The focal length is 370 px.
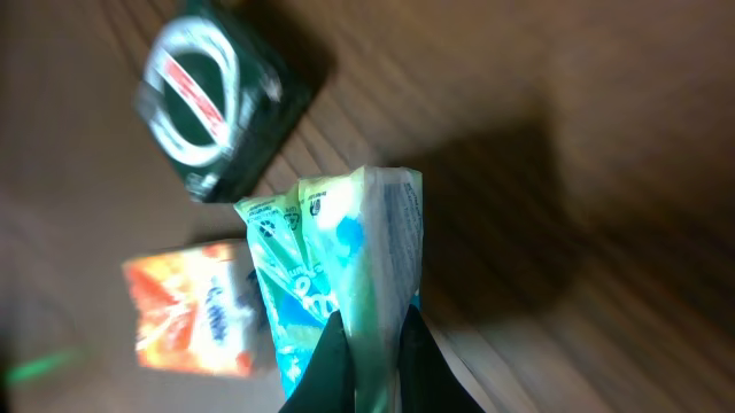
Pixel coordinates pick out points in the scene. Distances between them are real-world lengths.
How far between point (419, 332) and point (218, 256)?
9.5 centimetres

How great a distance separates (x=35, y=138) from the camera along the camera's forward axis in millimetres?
278

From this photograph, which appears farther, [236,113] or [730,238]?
[236,113]

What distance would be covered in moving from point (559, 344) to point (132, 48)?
24.8cm

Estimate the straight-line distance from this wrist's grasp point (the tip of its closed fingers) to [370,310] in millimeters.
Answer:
20

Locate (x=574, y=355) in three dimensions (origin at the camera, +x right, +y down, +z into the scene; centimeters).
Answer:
(6.2, 4.4, 10.9)

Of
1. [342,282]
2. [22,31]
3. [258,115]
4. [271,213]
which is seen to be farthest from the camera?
[22,31]

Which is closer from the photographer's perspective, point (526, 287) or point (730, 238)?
point (730, 238)

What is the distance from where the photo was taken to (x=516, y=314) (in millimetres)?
117

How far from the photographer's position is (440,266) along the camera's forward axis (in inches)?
5.02

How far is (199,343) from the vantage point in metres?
0.149

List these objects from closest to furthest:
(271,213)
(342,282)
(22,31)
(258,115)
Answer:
(342,282)
(271,213)
(258,115)
(22,31)

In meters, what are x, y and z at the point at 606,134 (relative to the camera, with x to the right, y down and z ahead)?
(0.066, -0.019, 0.101)

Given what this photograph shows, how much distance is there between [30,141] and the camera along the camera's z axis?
11.11 inches

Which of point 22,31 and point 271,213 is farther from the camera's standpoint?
point 22,31

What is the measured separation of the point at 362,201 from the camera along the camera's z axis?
8.1 centimetres

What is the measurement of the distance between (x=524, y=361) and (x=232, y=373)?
0.108 m

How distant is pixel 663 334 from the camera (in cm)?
9.8

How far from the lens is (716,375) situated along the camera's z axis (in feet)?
0.307

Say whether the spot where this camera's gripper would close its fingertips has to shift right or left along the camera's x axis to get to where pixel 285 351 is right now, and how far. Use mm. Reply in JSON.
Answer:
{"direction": "left", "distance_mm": 23}

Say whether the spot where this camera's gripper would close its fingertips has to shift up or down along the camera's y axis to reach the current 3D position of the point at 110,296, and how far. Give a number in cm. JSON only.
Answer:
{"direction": "down", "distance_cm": 2.5}

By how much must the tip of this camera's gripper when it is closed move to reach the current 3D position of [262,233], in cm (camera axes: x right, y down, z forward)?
(-2.9, -2.7, 1.2)

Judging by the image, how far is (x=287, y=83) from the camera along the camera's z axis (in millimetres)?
135

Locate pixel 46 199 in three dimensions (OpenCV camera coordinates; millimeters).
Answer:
(-238, -4, 277)

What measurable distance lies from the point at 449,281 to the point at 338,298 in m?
0.056

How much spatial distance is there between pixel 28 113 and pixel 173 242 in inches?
7.58

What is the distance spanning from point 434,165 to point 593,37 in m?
0.056
